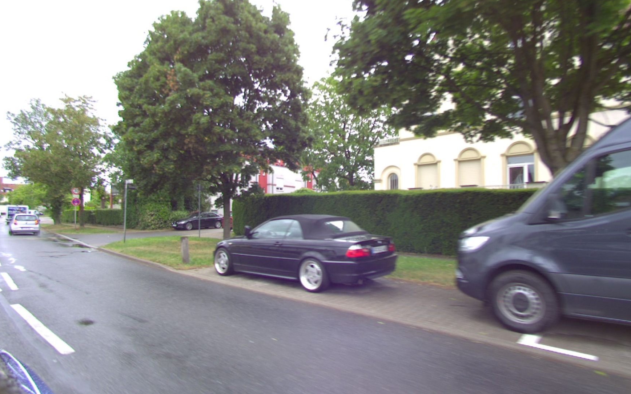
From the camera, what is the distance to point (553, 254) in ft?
13.2

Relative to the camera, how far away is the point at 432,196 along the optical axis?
1310cm

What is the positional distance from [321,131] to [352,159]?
14.2m

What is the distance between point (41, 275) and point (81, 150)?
24910 millimetres

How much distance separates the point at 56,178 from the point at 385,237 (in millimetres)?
31572

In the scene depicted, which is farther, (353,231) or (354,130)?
(354,130)

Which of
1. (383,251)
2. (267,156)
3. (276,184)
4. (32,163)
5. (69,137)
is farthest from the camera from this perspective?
(276,184)

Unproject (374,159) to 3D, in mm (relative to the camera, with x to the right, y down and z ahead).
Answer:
(4923, -3049, 30058)

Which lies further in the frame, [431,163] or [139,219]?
[139,219]

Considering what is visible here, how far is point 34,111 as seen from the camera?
122 ft

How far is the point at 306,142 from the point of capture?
51.4ft

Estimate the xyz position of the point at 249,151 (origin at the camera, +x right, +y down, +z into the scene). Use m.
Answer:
(-3.02, -2.05, 16.80)

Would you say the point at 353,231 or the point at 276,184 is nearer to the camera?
the point at 353,231

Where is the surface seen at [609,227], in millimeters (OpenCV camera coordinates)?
(3038, 308, 3725)

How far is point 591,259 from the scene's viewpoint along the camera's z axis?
3810mm

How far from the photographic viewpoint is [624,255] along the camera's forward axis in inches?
142

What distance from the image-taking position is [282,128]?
574 inches

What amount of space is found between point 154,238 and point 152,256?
29.9ft

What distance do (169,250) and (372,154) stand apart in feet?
69.0

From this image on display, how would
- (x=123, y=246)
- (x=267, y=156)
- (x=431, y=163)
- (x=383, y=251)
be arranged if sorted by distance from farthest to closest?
(x=431, y=163)
(x=267, y=156)
(x=123, y=246)
(x=383, y=251)

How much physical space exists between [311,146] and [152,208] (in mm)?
18783

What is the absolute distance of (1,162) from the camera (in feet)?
106

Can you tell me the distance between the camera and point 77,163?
29562mm
